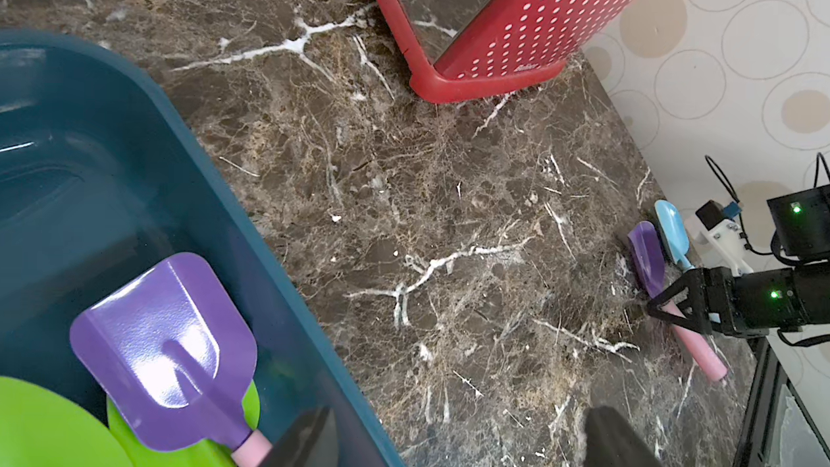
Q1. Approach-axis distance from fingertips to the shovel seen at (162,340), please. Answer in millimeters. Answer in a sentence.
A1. Along the gripper's pointing direction, the shovel seen at (162,340) lies ahead of the fingertips by 109mm.

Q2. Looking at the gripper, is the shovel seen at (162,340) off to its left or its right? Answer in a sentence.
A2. With respect to the fingers, the shovel seen at (162,340) is located on the left.

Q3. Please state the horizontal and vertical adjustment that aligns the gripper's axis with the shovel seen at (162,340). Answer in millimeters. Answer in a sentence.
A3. The in-plane displacement from the gripper axis to the shovel seen at (162,340) amounts to 156mm to the left and 89mm down.

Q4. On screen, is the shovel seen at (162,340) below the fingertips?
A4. No.

